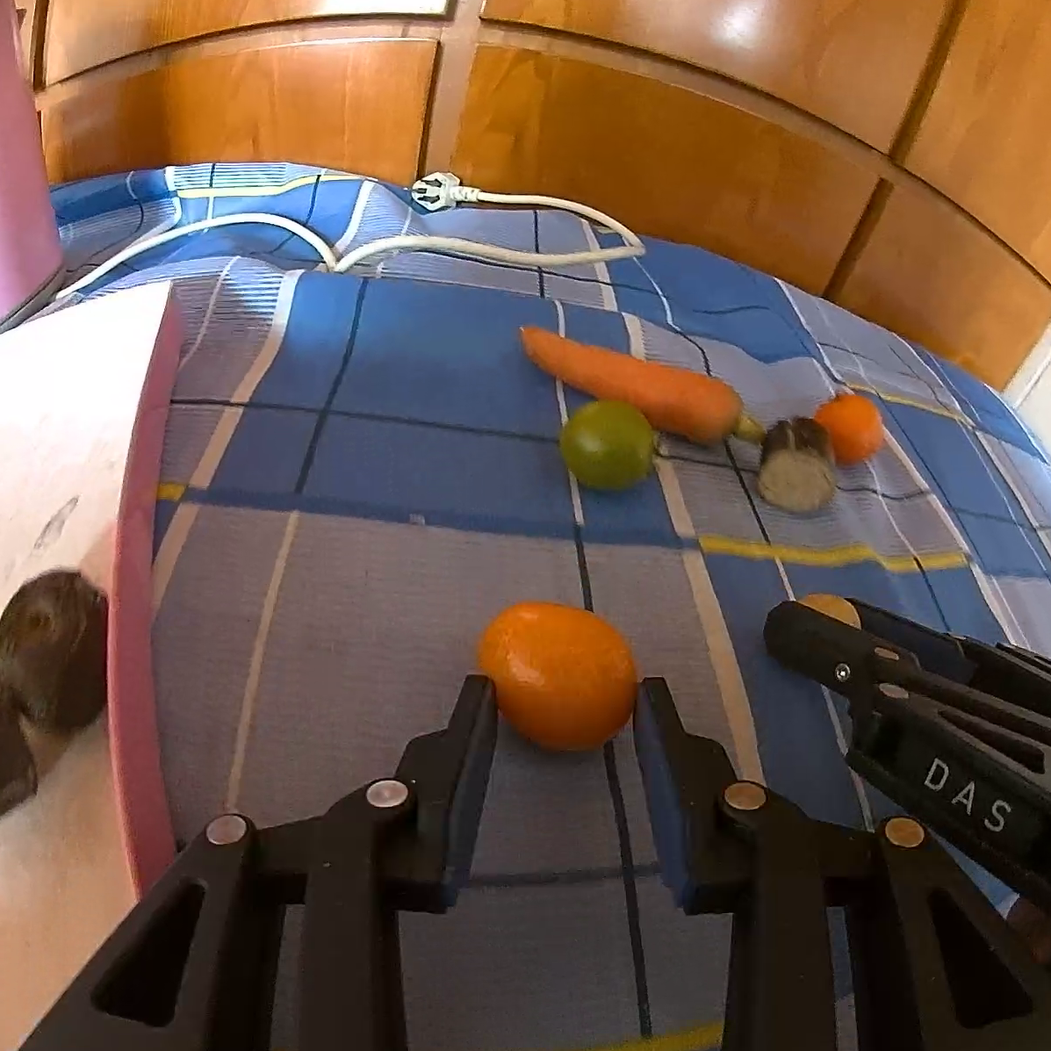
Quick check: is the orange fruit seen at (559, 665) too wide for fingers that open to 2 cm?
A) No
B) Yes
B

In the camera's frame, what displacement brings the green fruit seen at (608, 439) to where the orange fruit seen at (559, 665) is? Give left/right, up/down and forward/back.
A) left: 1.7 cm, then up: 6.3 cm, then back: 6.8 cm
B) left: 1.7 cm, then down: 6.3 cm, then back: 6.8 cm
B

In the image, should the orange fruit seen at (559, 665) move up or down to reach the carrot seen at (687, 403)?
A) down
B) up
B

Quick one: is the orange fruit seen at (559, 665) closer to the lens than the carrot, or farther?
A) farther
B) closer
B

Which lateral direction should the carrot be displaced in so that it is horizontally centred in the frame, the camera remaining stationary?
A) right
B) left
B

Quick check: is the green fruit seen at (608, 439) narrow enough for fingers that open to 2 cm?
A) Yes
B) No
B

